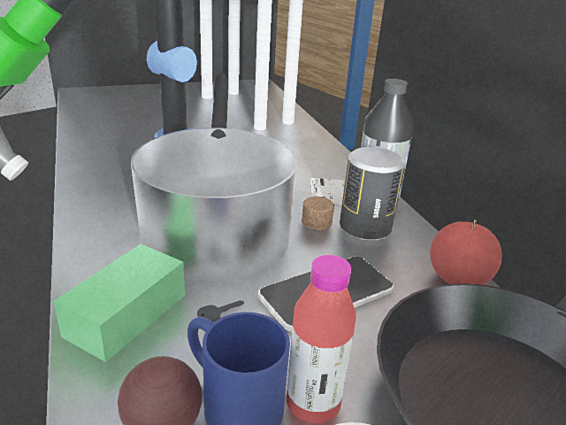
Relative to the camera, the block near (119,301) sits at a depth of 495 mm.
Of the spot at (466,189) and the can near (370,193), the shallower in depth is the can near (370,193).
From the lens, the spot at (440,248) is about 598 mm away.
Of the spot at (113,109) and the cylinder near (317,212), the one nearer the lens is the cylinder near (317,212).
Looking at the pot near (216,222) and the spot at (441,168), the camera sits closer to the pot near (216,222).
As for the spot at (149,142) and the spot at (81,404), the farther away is the spot at (149,142).
